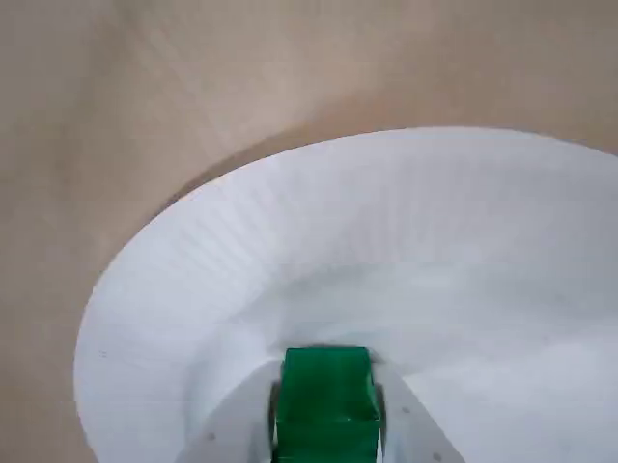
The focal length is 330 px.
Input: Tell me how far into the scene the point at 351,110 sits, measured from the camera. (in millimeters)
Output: 70
